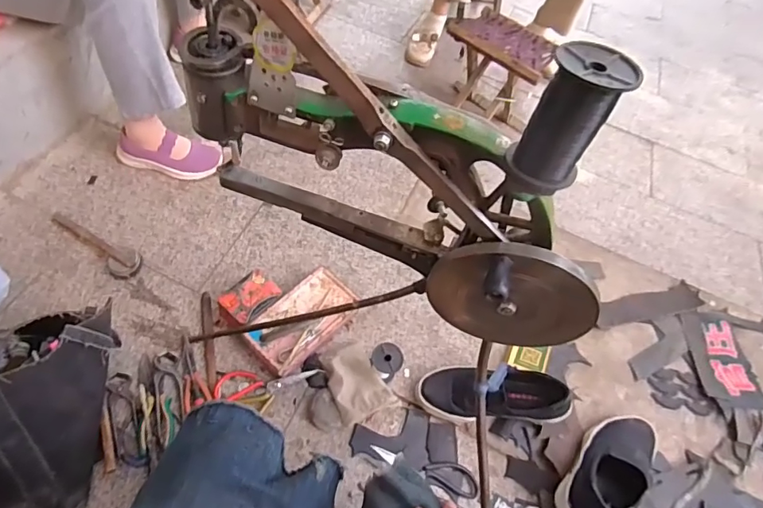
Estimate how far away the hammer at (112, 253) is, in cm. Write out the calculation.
Opposite edges: (51, 220), (142, 265)
True span parallel to the image plane ≈ 23.9 cm
Span in the image = sqrt((142 - 51)^2 + (265 - 220)^2) = 102 px
Focal length ≈ 480 px
Distance = focal length * true span / span in the image = 480 * 23.9 / 102 = 112.5 cm
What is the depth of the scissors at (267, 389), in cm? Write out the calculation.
Opposite edges: (214, 387), (325, 378)
True span parallel to the image plane ≈ 21.9 cm
Span in the image = sqrt((325 - 214)^2 + (387 - 378)^2) = 111 px
Distance = focal length * true span / span in the image = 480 * 21.9 / 111 = 94.7 cm
